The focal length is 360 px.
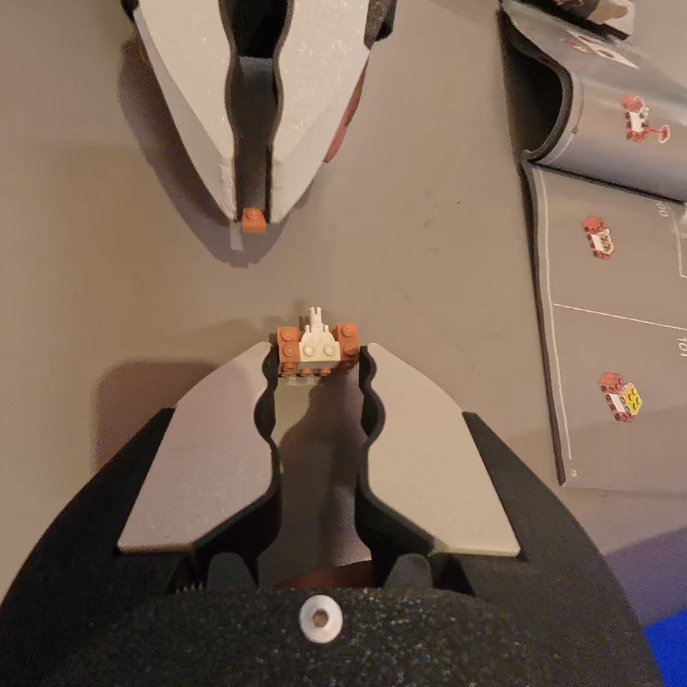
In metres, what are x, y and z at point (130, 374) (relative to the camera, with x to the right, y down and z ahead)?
(-0.084, 0.013, 0.132)

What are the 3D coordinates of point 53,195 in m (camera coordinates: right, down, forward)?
(-0.123, -0.061, 0.148)

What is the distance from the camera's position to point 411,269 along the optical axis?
18.9 centimetres

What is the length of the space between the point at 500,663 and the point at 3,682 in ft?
0.211

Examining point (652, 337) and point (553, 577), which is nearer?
point (553, 577)

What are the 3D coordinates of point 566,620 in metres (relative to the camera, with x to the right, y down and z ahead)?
(0.033, 0.042, 0.053)

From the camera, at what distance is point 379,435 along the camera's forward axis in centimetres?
8.5

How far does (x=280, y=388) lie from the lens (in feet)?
0.484

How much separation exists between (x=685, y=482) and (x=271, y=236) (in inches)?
9.61

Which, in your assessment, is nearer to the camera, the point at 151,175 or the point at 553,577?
the point at 553,577

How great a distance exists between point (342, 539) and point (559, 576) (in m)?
0.092

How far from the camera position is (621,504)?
17.7 cm

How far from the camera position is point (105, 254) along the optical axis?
0.146 meters

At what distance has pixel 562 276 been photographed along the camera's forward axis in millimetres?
212

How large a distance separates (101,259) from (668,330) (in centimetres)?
30.2

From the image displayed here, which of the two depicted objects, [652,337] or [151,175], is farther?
[652,337]

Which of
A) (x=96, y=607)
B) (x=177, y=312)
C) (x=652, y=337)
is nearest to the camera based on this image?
(x=96, y=607)

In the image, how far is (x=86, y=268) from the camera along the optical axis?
5.56 inches

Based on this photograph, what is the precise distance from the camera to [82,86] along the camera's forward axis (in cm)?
16.9

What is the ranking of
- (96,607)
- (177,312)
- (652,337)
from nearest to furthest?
1. (96,607)
2. (177,312)
3. (652,337)

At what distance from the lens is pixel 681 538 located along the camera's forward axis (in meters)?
0.180

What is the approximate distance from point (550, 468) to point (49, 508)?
0.208 meters

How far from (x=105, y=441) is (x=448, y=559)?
0.122 metres
